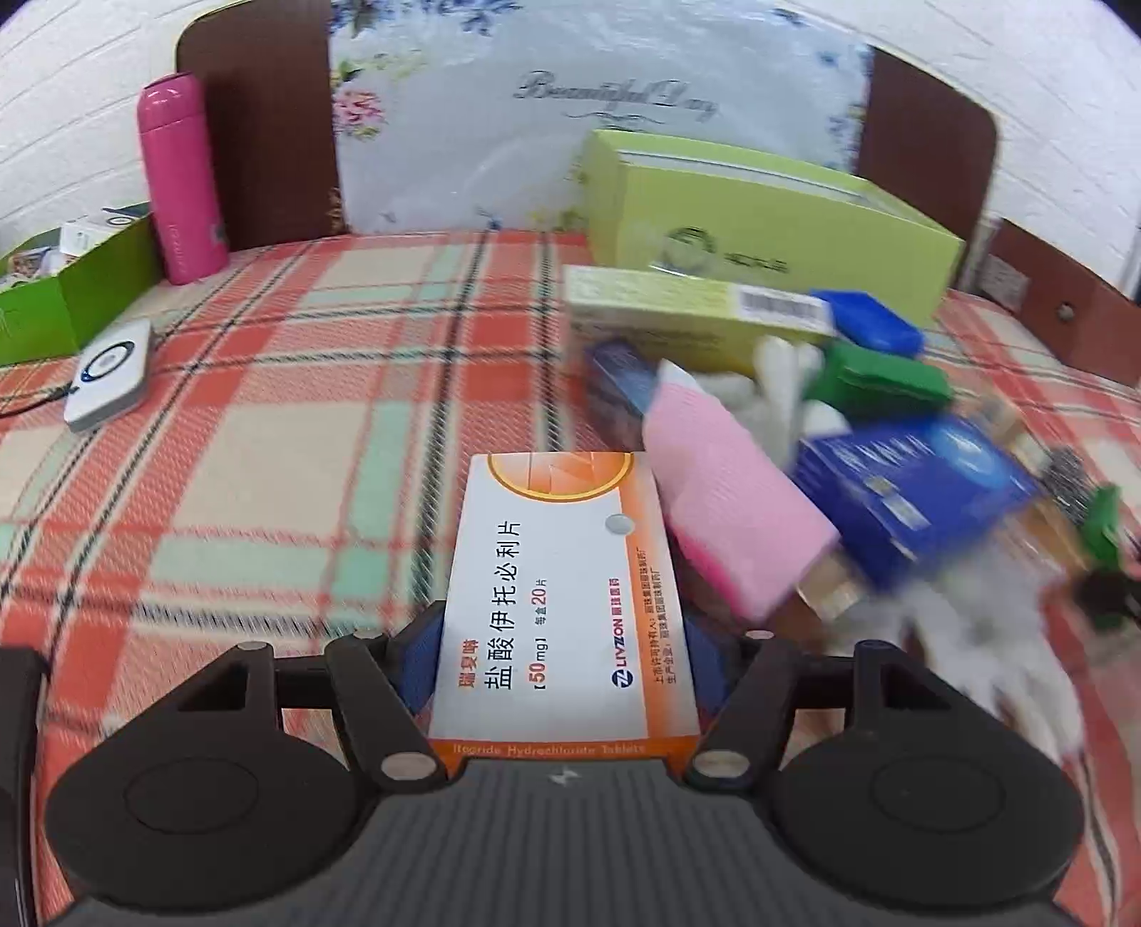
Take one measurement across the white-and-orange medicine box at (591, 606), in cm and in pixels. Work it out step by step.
Actual span: about 6.0 cm
Edge pixels: (444, 612), (679, 604)
Span in pixels = sqrt((679 - 444)^2 + (612 - 604)^2) = 235 px
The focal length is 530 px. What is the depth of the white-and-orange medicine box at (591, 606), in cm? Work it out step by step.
Distance = focal length * actual span / span in pixels = 530 * 6.0 / 235 = 13.5 cm
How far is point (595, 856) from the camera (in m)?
0.045
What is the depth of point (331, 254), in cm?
36.8
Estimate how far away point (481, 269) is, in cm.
34.4
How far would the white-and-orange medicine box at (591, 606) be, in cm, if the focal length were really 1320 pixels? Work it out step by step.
Distance = focal length * actual span / span in pixels = 1320 * 6.0 / 235 = 33.7 cm
